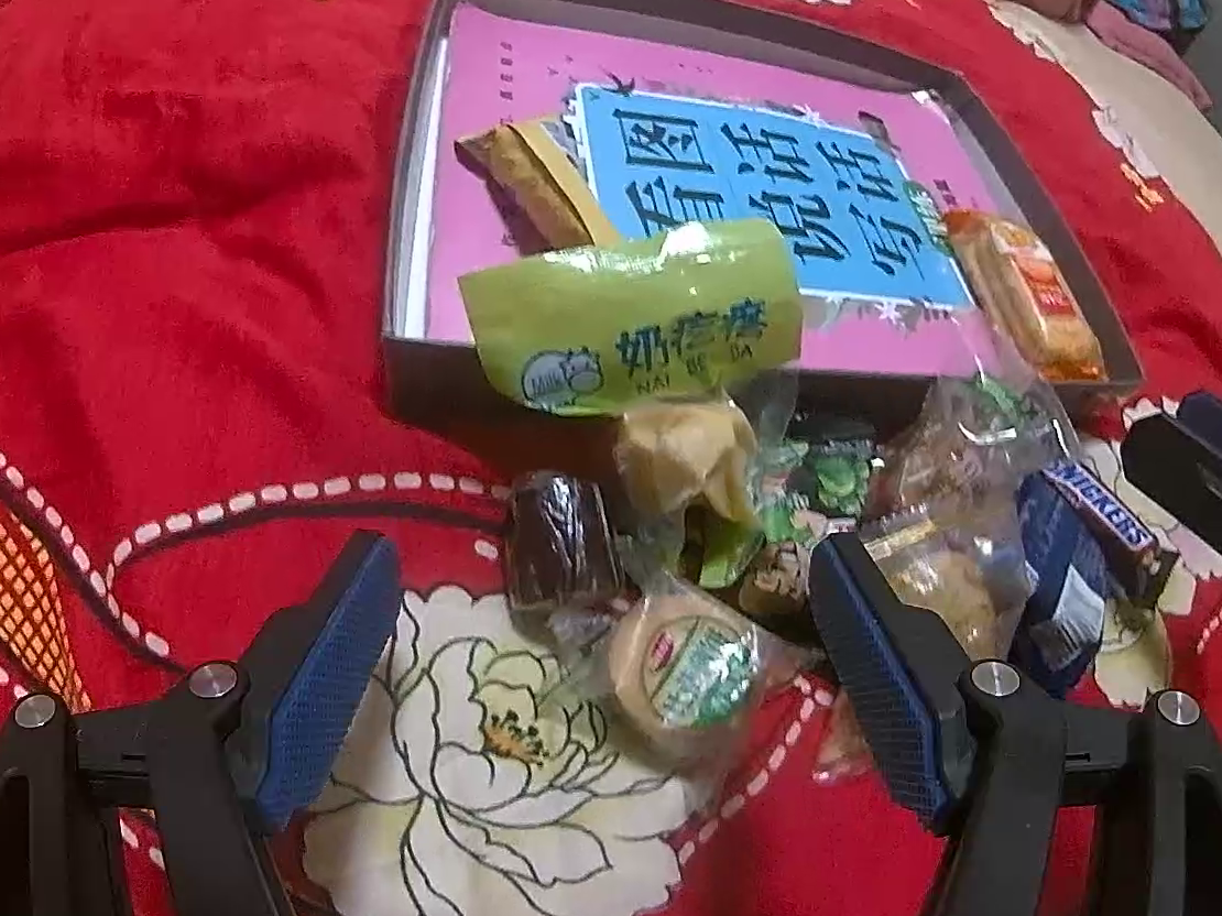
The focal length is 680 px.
- In a depth visualization where nearer surfaces are drawn brighter, which would appear brighter, the round green-labelled pastry or the yellow wafer packet seen at (533, 182)?
- The round green-labelled pastry.
- If y grows downward from the top of the photo, does the yellow wafer packet seen at (533, 182) have a smaller y than the dark brown wrapped cake?
- Yes.
